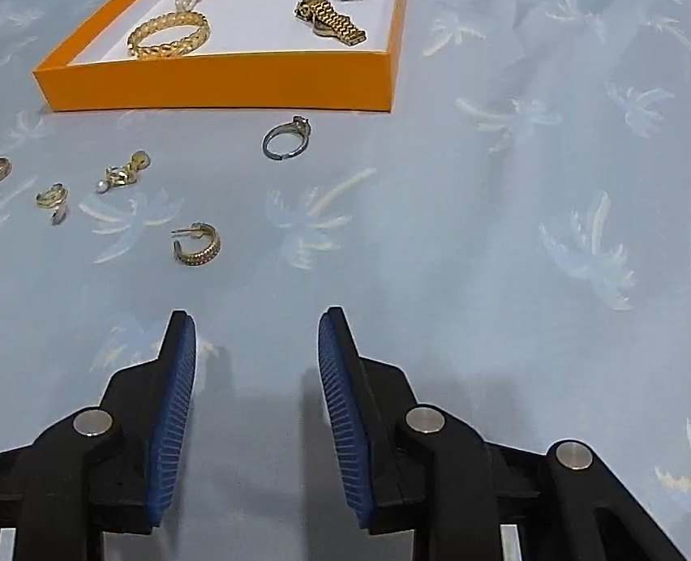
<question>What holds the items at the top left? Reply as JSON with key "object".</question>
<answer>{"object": "orange box"}</answer>
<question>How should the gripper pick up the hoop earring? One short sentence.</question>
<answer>Pinch it gently by the hoop so the thin post doesn't bend.</answer>
<question>From the camera's point of view, which is nearer: the point at x=332, y=487 or the point at x=611, y=155?</question>
<answer>the point at x=332, y=487</answer>
<question>How far does the camera sit from the orange box at x=221, y=85? Round it. Don't use digits.</question>
<answer>twenty-two centimetres</answer>
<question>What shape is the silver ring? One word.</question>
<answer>Round</answer>
